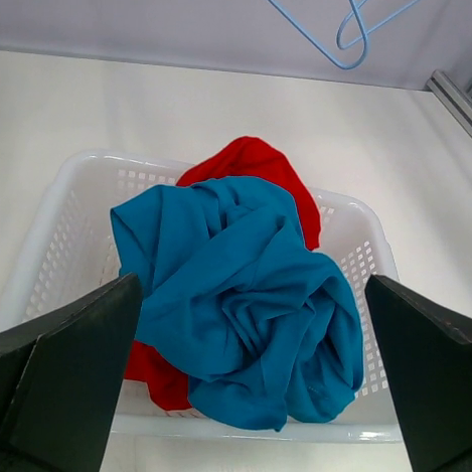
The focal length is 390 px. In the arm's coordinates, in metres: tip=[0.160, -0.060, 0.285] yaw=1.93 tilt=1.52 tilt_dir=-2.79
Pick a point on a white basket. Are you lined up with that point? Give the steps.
White basket: pixel (67, 258)
Where the gripper would land if it went straight down: (190, 403)
Offset right in the image ≈ -0.127 m
Offset up in the image ≈ 0.133 m
Image right, in the arm's axes = (cos(yaw), sin(yaw)) = (cos(1.93), sin(1.93)) = (-0.352, 0.936)
Image up, in the arm's axes = (-sin(yaw), cos(yaw)) = (-0.936, -0.352)
Move = offset right × image right + offset up × image up = -0.127 × (-0.352, 0.936) + 0.133 × (-0.936, -0.352) = (-0.080, -0.166) m
Goal = tip + move = (0.160, -0.060) + (-0.080, -0.166) = (0.080, -0.226) m
Length of the move = √((-0.080)² + (-0.166)²) = 0.184 m
Lined up (within 0.02 m)? 0.184 ≥ 0.02, so no
